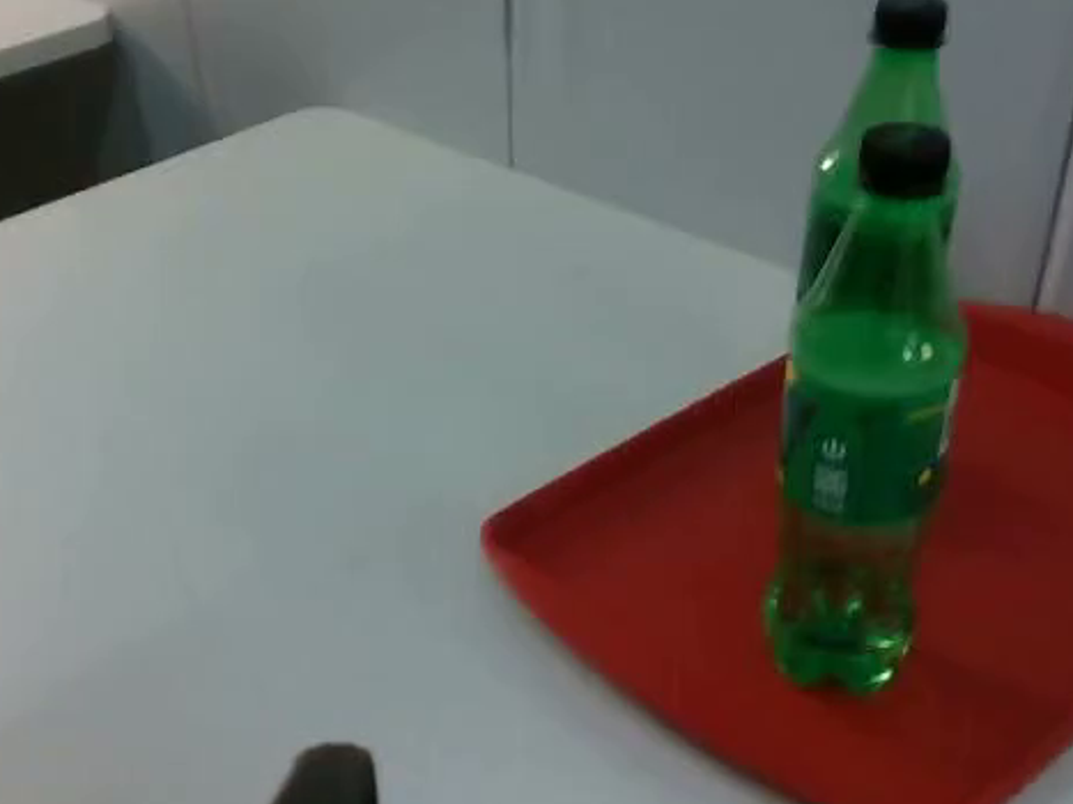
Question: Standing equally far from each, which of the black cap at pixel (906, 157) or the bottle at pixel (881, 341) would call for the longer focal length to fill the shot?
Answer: the black cap

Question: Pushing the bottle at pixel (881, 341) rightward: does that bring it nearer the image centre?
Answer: no

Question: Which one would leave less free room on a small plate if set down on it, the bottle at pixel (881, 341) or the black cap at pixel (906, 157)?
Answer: the bottle

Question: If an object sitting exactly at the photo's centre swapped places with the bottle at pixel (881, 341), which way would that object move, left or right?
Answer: right

